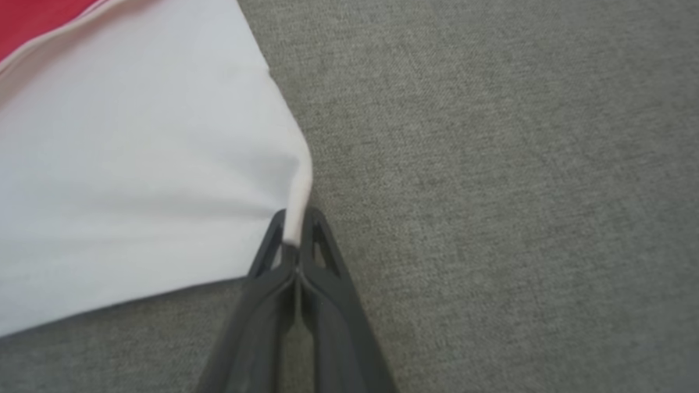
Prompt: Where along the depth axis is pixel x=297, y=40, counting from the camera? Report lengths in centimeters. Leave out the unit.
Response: 13.7

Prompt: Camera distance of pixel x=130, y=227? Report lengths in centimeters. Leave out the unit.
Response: 10.4

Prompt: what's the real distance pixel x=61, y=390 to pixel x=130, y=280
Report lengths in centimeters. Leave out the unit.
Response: 3.0

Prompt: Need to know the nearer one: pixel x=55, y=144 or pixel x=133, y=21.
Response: pixel x=55, y=144

